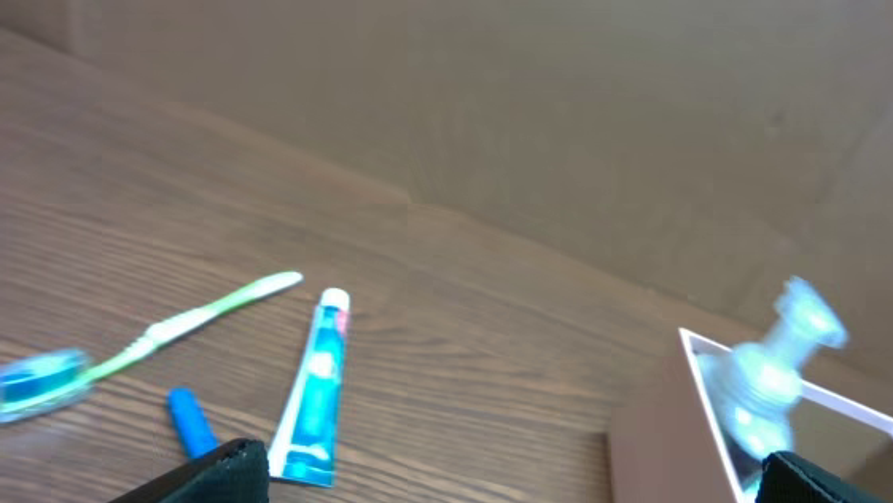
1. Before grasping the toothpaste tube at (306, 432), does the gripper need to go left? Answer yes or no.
Yes.
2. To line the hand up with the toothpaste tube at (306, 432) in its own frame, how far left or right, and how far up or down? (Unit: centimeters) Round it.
Shift 10 cm left and 11 cm down.
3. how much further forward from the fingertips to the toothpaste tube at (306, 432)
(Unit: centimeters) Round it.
I'd say 13 cm.
